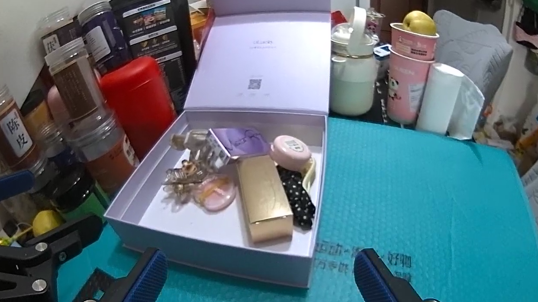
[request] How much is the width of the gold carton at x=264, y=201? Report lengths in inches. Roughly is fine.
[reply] about 2 in
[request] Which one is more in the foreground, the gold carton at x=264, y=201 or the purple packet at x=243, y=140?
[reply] the gold carton
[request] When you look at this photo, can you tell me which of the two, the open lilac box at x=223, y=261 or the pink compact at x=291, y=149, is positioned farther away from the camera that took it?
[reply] the pink compact
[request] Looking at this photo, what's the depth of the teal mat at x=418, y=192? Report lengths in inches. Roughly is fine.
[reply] about 12 in
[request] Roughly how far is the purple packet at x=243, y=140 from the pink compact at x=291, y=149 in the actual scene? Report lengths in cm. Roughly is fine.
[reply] about 7 cm
